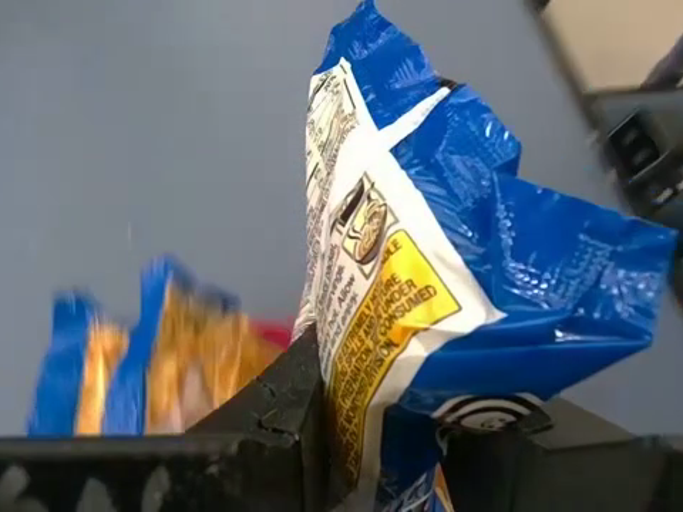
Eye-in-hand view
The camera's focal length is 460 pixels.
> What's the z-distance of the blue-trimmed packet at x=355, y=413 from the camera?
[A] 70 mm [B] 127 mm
A
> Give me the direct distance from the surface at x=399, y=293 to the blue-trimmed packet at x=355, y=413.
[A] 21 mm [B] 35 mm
A
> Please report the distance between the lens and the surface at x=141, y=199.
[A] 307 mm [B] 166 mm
A
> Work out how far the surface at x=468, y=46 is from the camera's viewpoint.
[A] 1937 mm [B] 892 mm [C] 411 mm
C
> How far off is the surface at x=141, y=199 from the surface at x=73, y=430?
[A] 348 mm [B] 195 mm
B
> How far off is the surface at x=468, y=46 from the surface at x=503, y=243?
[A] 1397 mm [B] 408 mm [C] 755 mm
B
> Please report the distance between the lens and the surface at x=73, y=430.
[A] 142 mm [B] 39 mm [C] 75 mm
A
